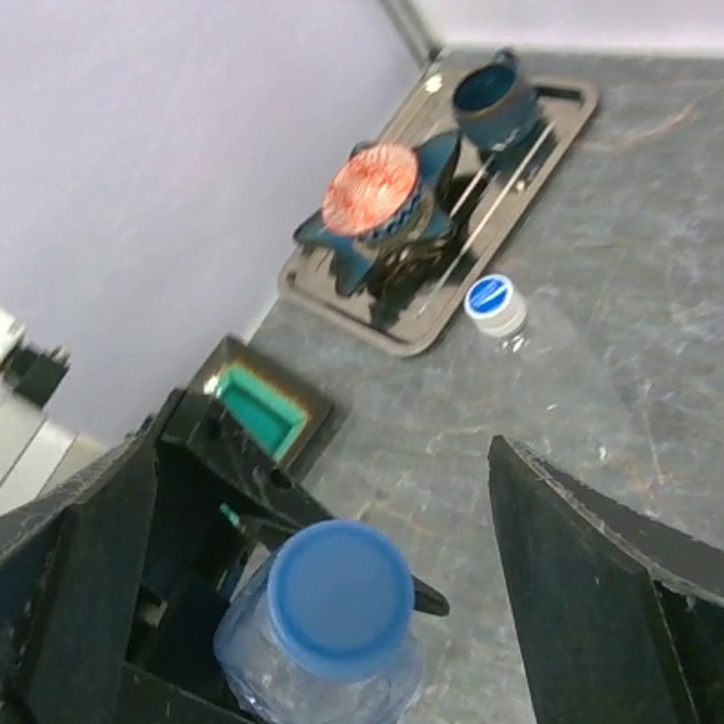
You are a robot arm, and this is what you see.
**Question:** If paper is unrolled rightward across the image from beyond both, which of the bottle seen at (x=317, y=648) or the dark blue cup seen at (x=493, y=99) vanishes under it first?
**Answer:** The bottle

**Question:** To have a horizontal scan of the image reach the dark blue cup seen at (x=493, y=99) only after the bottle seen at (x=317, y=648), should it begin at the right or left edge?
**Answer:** Left

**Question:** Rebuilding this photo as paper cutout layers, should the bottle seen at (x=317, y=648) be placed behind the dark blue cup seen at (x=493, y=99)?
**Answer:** No

